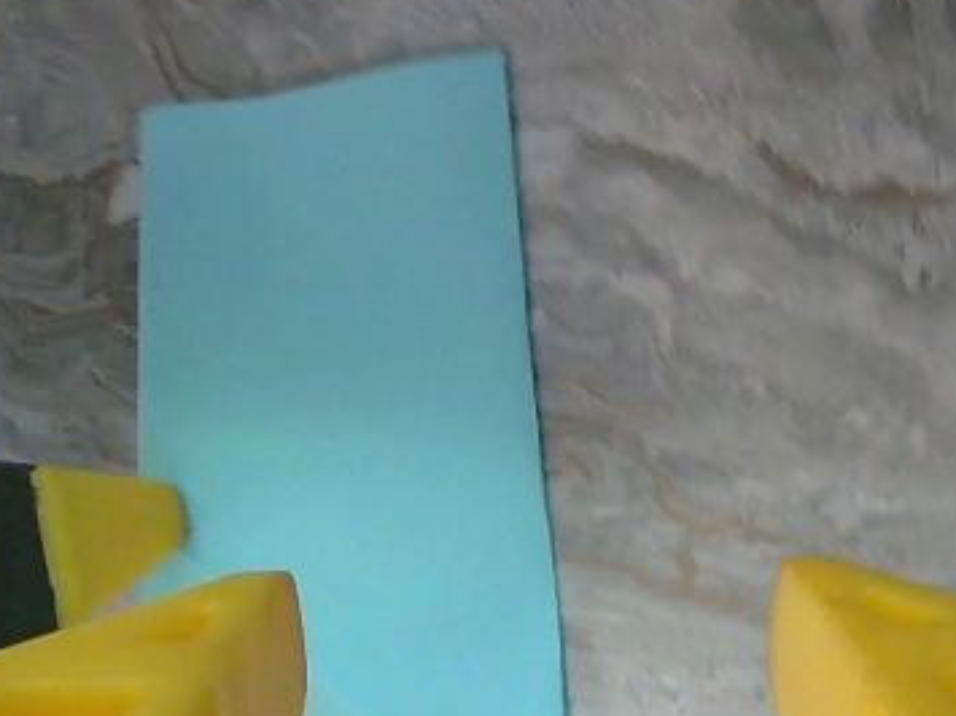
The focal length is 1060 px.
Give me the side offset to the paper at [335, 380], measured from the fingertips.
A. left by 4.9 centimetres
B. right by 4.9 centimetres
A. left by 4.9 centimetres
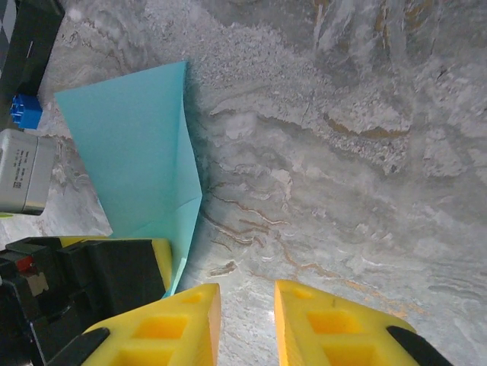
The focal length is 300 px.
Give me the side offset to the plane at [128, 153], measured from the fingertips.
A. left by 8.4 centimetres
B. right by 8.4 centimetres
A. left by 8.4 centimetres
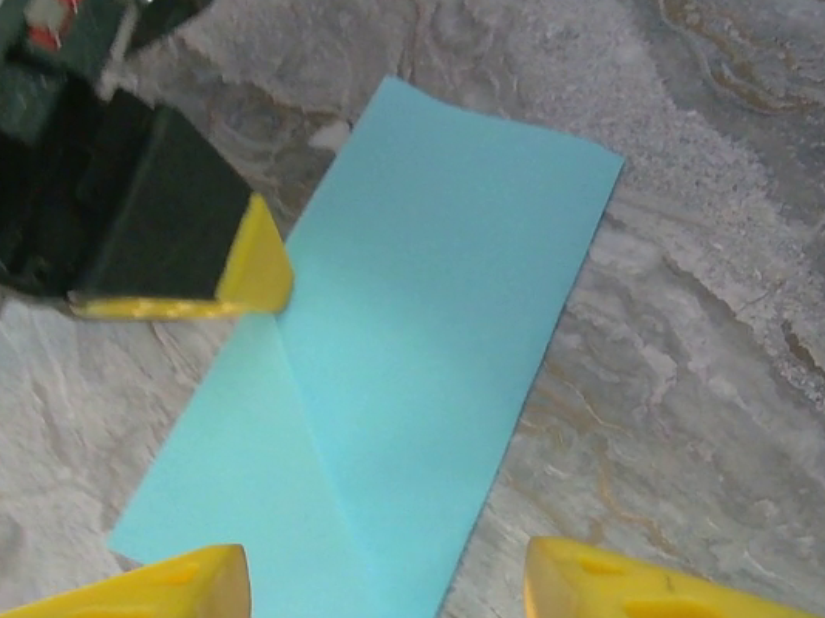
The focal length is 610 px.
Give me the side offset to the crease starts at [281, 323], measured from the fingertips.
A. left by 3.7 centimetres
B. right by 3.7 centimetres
A. left by 3.7 centimetres
